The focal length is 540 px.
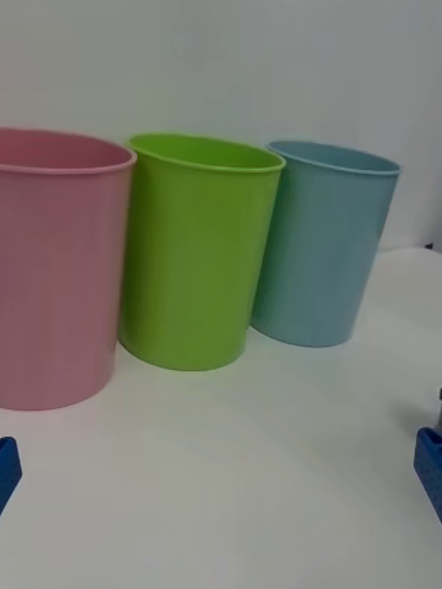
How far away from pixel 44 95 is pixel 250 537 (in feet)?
1.428

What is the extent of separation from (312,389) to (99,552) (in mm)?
275

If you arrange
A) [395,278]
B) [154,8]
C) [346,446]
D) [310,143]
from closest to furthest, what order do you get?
[346,446] → [154,8] → [310,143] → [395,278]

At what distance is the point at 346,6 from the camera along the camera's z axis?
68.4cm

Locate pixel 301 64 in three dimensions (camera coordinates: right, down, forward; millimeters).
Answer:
(103, -294, 683)

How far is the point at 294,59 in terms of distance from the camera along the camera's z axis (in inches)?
26.50

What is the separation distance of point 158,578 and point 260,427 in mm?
177

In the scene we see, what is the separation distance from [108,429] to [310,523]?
18.2cm

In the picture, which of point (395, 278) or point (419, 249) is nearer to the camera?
point (395, 278)

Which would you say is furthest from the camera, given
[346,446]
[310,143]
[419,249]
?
[419,249]

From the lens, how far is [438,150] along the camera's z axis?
37.33 inches

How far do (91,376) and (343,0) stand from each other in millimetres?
561

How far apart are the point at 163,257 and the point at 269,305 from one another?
0.170m

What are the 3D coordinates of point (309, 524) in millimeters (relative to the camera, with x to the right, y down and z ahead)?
(64, 168, 387)

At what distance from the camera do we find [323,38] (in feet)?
2.252

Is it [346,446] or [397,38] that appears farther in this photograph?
[397,38]

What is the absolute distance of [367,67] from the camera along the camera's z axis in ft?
2.478

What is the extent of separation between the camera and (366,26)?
720 millimetres

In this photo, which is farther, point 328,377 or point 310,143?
point 310,143

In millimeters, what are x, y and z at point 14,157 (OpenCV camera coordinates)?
(-195, -130, 504)

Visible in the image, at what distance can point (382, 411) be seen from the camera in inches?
20.61

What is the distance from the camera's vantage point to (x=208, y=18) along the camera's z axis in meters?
0.581

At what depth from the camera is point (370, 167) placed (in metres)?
0.652
